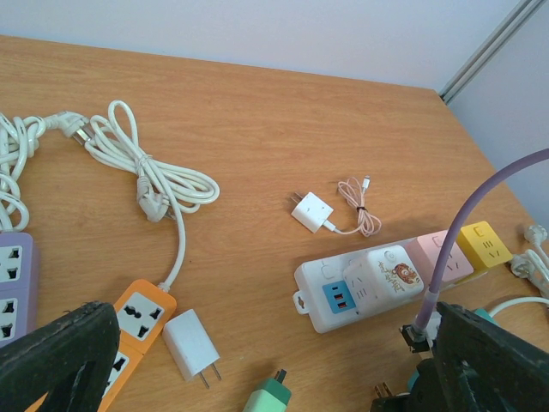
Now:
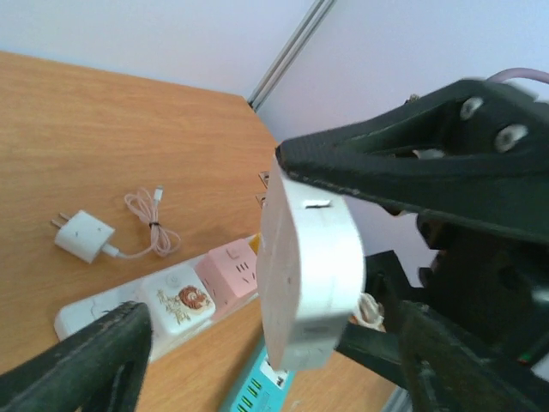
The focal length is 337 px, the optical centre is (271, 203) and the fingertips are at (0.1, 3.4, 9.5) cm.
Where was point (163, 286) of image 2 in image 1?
[383, 259]
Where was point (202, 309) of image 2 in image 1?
[414, 284]
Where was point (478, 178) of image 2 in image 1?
out of view
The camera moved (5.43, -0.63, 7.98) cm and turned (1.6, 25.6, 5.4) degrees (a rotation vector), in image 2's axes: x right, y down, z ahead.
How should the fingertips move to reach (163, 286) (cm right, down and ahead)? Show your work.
Match in image 1: (383, 259)
Lens distortion: small
Without the rotation = (383, 259) rotated by (-1.6, -25.6, -5.4) degrees = (234, 263)
Parallax in x = 234 - 163 = 71 px
Pixels from centre = 234 - 271 = -37 px
Depth = (focal length × move right - pixels from centre × move ahead) / parallax = (337 × 5.43 - (-37) × 7.98) / 71 = (1829.91 - (-295.26)) / 71 = 2125.17 / 71 = 29.9 cm
Right of the camera = (x - centre x) × depth / focal length = (163 - 271) × 29.9 / 337 = -9.6 cm
Down from the camera = (y - centre y) × depth / focal length = (286 - 203) × 29.9 / 337 = 7.4 cm
Offset = (right, down, depth) - fingertips = (-9.6, 7.4, 29.9) - (0.1, 3.4, 9.5) = (-9.7, 4.0, 20.4) cm
Between the fingers? no
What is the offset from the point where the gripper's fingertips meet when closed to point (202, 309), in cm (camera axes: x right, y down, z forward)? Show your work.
Match in image 1: (414, 284)
Lens distortion: small
Without the rotation = (414, 284) rotated by (-1.6, -25.6, -5.4) degrees = (263, 281)
Parallax in x = 263 - 202 = 61 px
Pixels from centre = 263 - 271 = -8 px
Depth = (focal length × move right - pixels from centre × move ahead) / parallax = (337 × 5.43 - (-8) × 7.98) / 61 = (1829.91 - (-63.84)) / 61 = 1893.75 / 61 = 31.0 cm
Right of the camera = (x - centre x) × depth / focal length = (202 - 271) × 31.0 / 337 = -6.3 cm
Down from the camera = (y - centre y) × depth / focal length = (309 - 203) × 31.0 / 337 = 9.8 cm
Offset = (right, down, depth) - fingertips = (-6.3, 9.8, 31.0) - (0.1, 3.4, 9.5) = (-6.4, 6.4, 21.5) cm
Between the fingers? no
